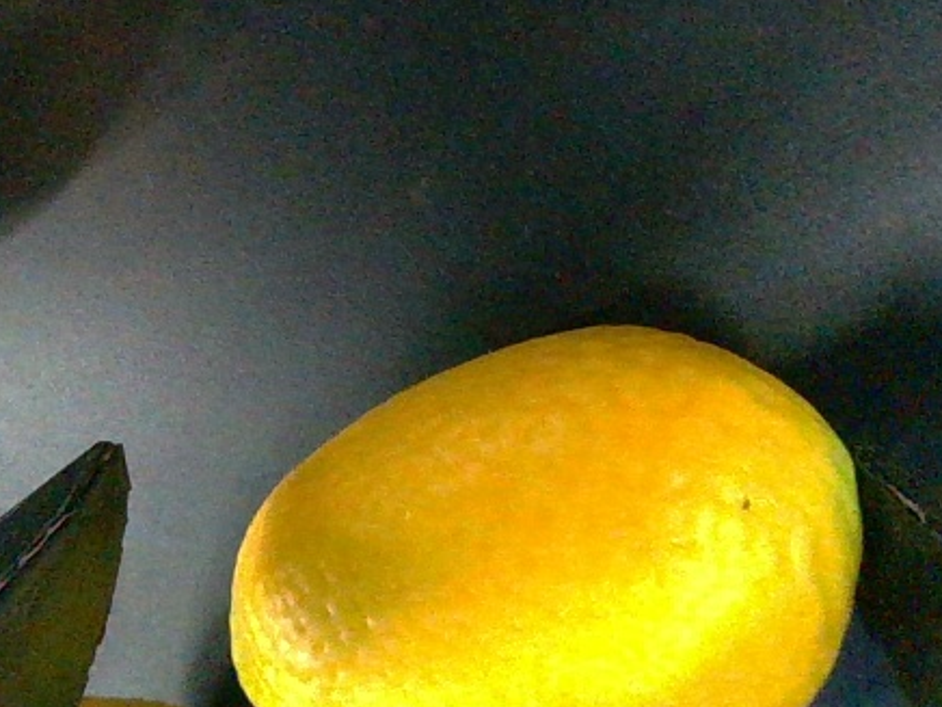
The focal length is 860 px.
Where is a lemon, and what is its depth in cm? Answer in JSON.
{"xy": [552, 554], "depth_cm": 8.3}
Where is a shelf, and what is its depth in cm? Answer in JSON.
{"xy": [469, 83], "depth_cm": 12.7}
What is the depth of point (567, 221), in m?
0.123
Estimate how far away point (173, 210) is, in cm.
15.1
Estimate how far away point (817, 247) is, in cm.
11.1
